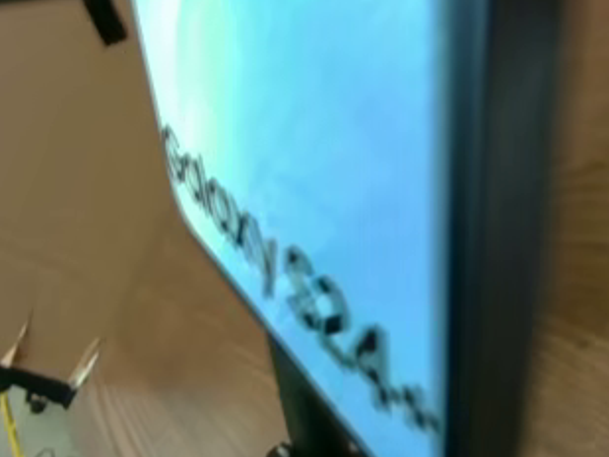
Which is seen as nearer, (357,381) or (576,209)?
(357,381)

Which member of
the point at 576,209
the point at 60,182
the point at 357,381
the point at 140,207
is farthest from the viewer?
the point at 140,207

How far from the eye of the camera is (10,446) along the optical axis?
137.68 inches

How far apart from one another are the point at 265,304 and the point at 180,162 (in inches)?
1.27

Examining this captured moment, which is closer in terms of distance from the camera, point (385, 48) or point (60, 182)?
point (385, 48)

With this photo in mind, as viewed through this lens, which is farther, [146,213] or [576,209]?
[146,213]

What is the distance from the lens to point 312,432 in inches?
3.27

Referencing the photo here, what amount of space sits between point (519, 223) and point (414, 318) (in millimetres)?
11

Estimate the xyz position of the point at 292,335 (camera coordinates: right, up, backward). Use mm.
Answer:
(-1, -12, -73)

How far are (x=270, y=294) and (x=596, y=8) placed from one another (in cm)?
55.1

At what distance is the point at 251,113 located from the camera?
68 mm

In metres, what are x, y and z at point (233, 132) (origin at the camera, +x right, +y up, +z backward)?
(-0.008, 0.011, -0.075)

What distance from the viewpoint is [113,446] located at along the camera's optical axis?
812 millimetres

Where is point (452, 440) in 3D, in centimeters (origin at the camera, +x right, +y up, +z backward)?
(1.1, -1.6, -4.7)

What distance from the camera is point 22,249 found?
879mm

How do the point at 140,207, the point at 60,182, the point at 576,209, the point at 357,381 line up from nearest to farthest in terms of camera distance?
the point at 357,381
the point at 576,209
the point at 60,182
the point at 140,207

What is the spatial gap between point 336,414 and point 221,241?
1.35 inches

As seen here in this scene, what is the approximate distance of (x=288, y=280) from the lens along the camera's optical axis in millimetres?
70

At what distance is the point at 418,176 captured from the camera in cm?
4.3

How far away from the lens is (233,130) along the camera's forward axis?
0.244 feet

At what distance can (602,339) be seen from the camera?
16.09 inches

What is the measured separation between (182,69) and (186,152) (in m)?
0.01

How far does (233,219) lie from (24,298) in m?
0.91
